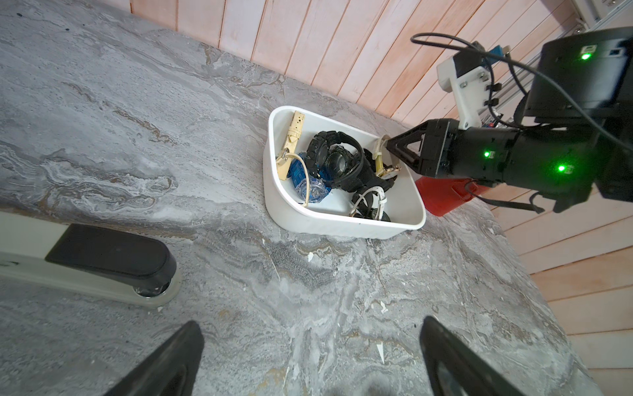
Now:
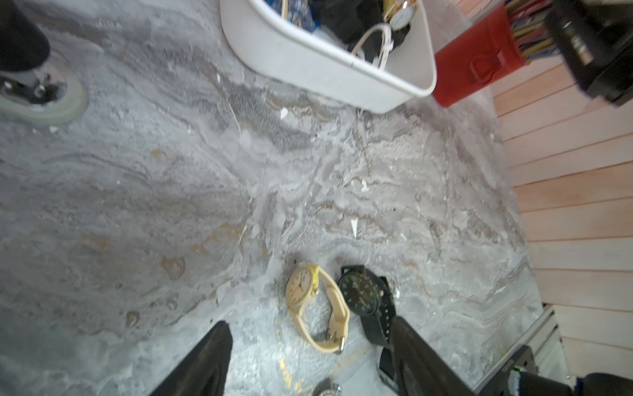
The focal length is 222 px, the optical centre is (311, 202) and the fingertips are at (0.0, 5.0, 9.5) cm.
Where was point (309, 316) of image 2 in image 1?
out of view
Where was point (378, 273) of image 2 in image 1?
out of view
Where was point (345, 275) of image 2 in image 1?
out of view
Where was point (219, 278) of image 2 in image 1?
out of view
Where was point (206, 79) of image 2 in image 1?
[255, 244]
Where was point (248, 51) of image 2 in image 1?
[283, 221]
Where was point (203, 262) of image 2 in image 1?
out of view
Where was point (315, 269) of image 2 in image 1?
out of view
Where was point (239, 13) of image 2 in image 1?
[278, 203]
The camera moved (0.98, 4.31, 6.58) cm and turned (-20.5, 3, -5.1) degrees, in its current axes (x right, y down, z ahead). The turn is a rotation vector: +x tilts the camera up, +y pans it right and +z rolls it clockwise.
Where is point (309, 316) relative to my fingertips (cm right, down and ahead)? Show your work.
Match in image 1: out of view, so can't triangulate
Depth by eye ≈ 19.4 cm
Right of the camera ≈ -0.1 cm
Down from the camera ≈ 9.3 cm
Offset = (right, down, depth) − fingertips = (-0.1, 9.3, 19.4) − (0.0, 5.0, 9.5) = (-0.1, 4.3, 9.9) cm
Between the fingers? no
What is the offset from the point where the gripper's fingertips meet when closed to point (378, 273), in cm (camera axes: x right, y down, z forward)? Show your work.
Match in image 1: out of view, so can't triangulate
Depth by eye ≈ 24.6 cm
Right of the camera ≈ 7.5 cm
Down from the camera ≈ 7.3 cm
Offset = (right, down, depth) − fingertips = (7.5, 7.3, 24.6) − (0.0, 5.0, 9.5) = (7.5, 2.3, 15.1) cm
Between the fingers? no
